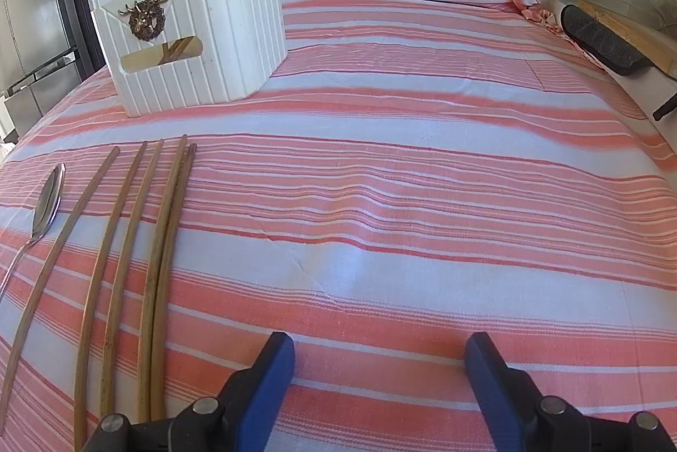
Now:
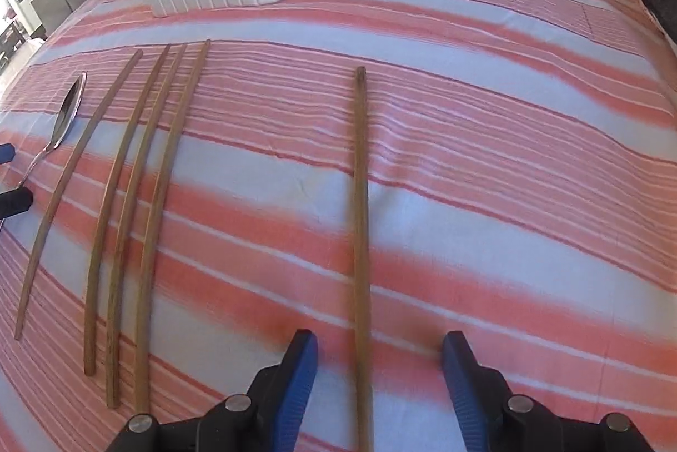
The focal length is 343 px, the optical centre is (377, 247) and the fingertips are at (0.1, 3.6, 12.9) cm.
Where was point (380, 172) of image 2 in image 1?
[376, 241]
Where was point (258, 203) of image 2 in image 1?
[258, 286]
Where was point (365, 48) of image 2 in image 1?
[339, 130]
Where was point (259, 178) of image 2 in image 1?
[255, 260]
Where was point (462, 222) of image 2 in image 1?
[468, 274]
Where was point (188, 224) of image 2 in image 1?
[184, 313]
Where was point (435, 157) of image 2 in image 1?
[426, 220]
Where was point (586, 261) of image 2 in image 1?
[595, 284]
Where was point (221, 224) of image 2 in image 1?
[221, 310]
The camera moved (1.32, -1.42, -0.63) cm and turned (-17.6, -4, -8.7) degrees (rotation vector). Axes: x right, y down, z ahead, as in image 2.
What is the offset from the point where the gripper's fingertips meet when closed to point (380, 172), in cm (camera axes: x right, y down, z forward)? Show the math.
Same point in image 1: (376, 241)
Lens distortion: small
Without the rotation = (376, 241) rotated by (17.6, 4, 8.7) degrees = (410, 134)
Disparity in y = 134 - 172 = -38 px
Pixels from centre = 134 - 247 = -113 px
Depth = (focal length · move down - pixels from centre · move ahead) / disparity = (343 · (-1.42) - (-113) · (-0.63)) / (-38) = (-487.06 - 71.19) / (-38) = -558.25 / (-38) = 14.7 cm
Right of the camera = (x - centre x) · depth / focal length = (380 - 377) · 14.7 / 343 = 0.1 cm
Down from the camera = (y - centre y) · depth / focal length = (172 - 247) · 14.7 / 343 = -3.2 cm
Offset = (right, down, depth) - fingertips = (0.1, -3.2, 14.7) - (0.1, 3.6, 12.9) = (0.0, -6.8, 1.8) cm
Would the fingertips close on that exact spot? no
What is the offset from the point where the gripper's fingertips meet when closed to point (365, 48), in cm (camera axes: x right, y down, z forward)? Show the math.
Same point in image 1: (339, 130)
Lens distortion: too large to triangulate
Estimated depth ≈ 18.5 cm
Right of the camera ≈ -0.7 cm
Down from the camera ≈ -12.2 cm
Offset = (right, down, depth) - fingertips = (-0.7, -12.2, 18.5) - (0.1, 3.6, 12.9) = (-0.8, -15.8, 5.6) cm
Would the fingertips close on that exact spot? no
